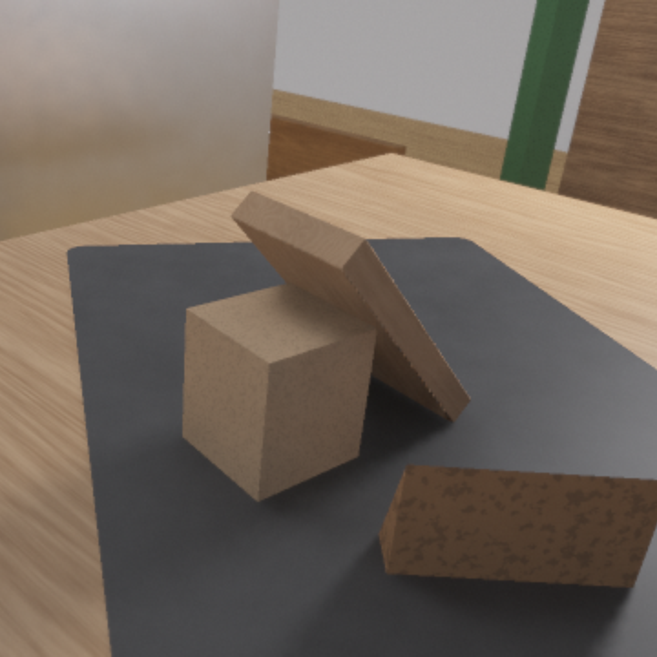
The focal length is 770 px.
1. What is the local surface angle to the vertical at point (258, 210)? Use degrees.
47°
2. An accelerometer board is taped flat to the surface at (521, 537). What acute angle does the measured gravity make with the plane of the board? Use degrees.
0°
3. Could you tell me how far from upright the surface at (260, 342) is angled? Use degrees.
89°
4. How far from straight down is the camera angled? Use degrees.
65°
